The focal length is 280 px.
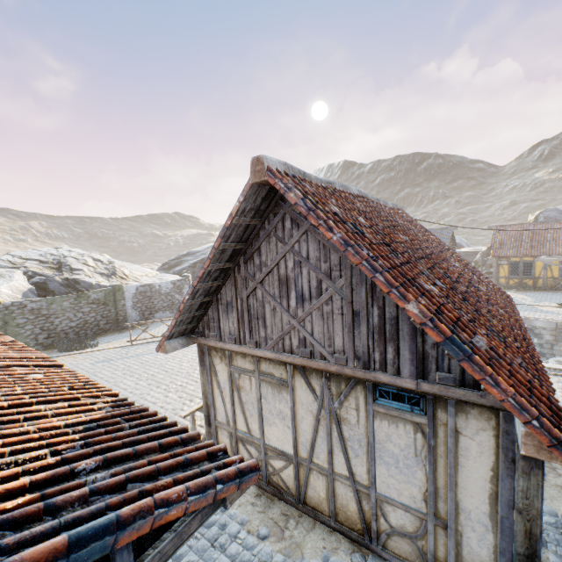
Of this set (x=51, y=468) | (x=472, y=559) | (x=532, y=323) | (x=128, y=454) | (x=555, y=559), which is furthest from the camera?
(x=532, y=323)

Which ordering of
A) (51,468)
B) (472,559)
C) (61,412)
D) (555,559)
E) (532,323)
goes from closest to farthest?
1. (51,468)
2. (61,412)
3. (472,559)
4. (555,559)
5. (532,323)

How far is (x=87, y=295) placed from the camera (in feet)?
60.5

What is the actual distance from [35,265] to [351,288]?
94.6 ft

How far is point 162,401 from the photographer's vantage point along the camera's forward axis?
31.3ft

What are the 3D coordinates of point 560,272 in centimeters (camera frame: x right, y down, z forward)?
(2311, -69, 2322)

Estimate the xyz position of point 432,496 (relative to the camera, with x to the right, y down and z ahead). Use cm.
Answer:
(205, 292, 380)

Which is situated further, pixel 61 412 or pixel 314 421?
pixel 314 421

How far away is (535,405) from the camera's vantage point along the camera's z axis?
2.54 m

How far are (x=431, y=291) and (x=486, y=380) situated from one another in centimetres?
130

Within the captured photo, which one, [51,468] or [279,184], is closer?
[51,468]

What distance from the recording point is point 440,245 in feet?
26.3

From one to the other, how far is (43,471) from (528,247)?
107 ft

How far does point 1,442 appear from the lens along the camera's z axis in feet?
6.93

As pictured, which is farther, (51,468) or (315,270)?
(315,270)

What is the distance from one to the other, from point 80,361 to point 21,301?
5688 millimetres

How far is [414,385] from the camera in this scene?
3.49 metres

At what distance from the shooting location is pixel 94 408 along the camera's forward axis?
10.4 ft

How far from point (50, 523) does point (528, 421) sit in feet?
11.2

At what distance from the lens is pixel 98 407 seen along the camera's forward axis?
10.5ft

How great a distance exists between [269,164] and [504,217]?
94745 millimetres

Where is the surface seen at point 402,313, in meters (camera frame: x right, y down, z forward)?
(1.51, 0.41, 3.48)

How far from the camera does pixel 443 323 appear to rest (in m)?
2.86
